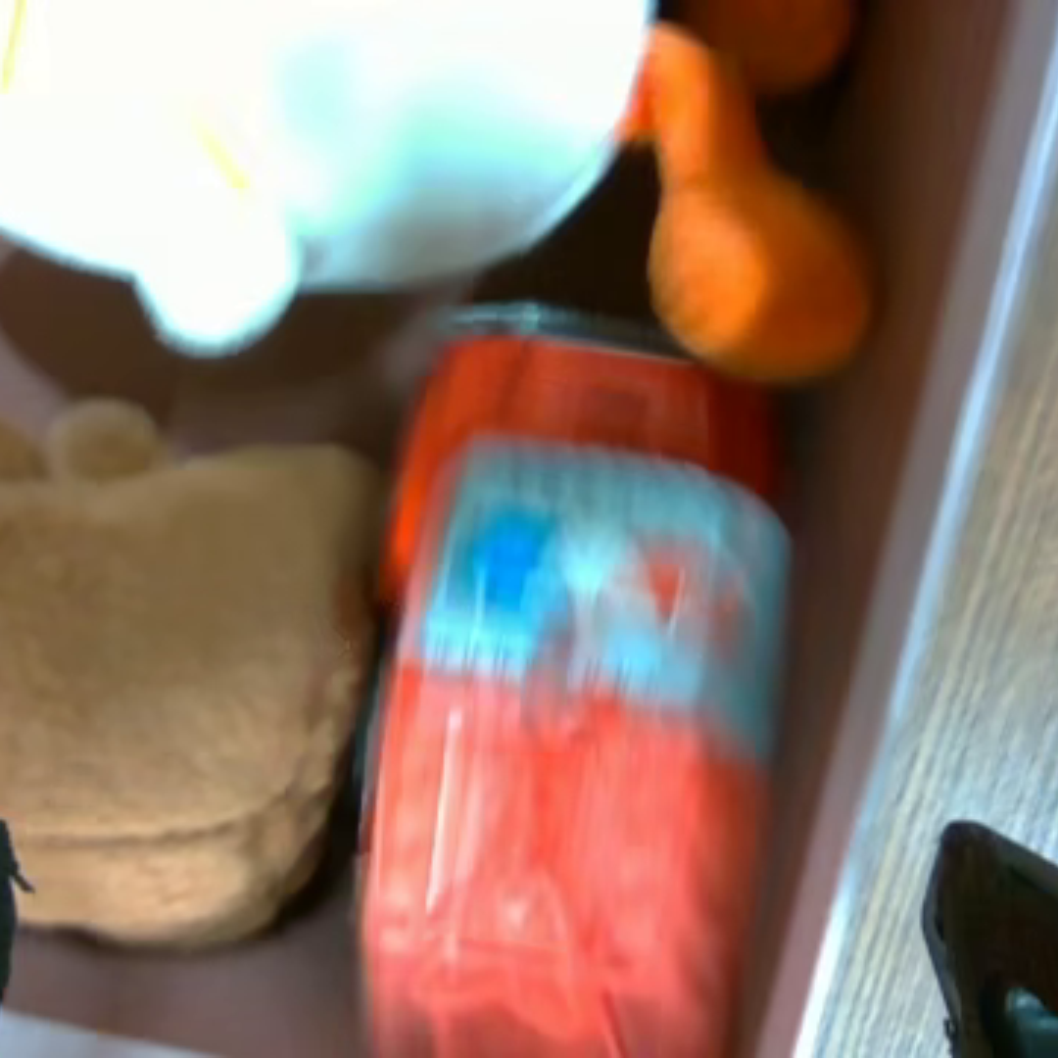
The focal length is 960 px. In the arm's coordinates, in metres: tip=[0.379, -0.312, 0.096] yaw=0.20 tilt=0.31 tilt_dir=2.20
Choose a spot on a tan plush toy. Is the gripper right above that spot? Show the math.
Tan plush toy: at (16, 662)
Spot straight below the gripper: (495, 759)
Error right in the image: about -0.064 m
Error up in the image: about 0.010 m
Image right, in the arm's axes = (cos(yaw), sin(yaw)) = (cos(0.20), sin(0.20)) = (0.980, 0.199)
Image up, in the arm's axes = (-sin(yaw), cos(yaw)) = (-0.199, 0.980)
Move = error right * image right + error up * image up = -0.064 * (0.980, 0.199) + 0.010 * (-0.199, 0.980) = (-0.065, -0.003) m
Target = tip + move = (0.379, -0.312) + (-0.065, -0.003) = (0.314, -0.315) m
Length of the move = sqrt((-0.065)^2 + (-0.003)^2) = 0.065 m
Lined up (within 0.02 m)? 0.065 >= 0.02, so no
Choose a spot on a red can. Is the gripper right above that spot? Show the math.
Red can: at (580, 692)
Spot straight below the gripper: (495, 759)
Error right in the image: about 0.011 m
Error up in the image: about 0.009 m
Image right, in the arm's axes = (cos(yaw), sin(yaw)) = (cos(0.20), sin(0.20)) = (0.980, 0.199)
Image up, in the arm's axes = (-sin(yaw), cos(yaw)) = (-0.199, 0.980)
Move = error right * image right + error up * image up = 0.011 * (0.980, 0.199) + 0.009 * (-0.199, 0.980) = (0.009, 0.011) m
Target = tip + move = (0.379, -0.312) + (0.009, 0.011) = (0.388, -0.301) m
Length of the move = sqrt(0.009^2 + 0.011^2) = 0.014 m
Lined up (within 0.02 m)? 0.014 < 0.02, so yes
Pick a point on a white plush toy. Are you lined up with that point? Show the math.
White plush toy: at (254, 119)
Spot straight below the gripper: (495, 759)
Error right in the image: about -0.035 m
Error up in the image: about 0.081 m
Image right, in the arm's axes = (cos(yaw), sin(yaw)) = (cos(0.20), sin(0.20)) = (0.980, 0.199)
Image up, in the arm's axes = (-sin(yaw), cos(yaw)) = (-0.199, 0.980)
Move = error right * image right + error up * image up = -0.035 * (0.980, 0.199) + 0.081 * (-0.199, 0.980) = (-0.050, 0.072) m
Target = tip + move = (0.379, -0.312) + (-0.050, 0.072) = (0.329, -0.240) m
Length of the move = sqrt((-0.050)^2 + 0.072^2) = 0.088 m
Lined up (within 0.02 m)? 0.088 >= 0.02, so no
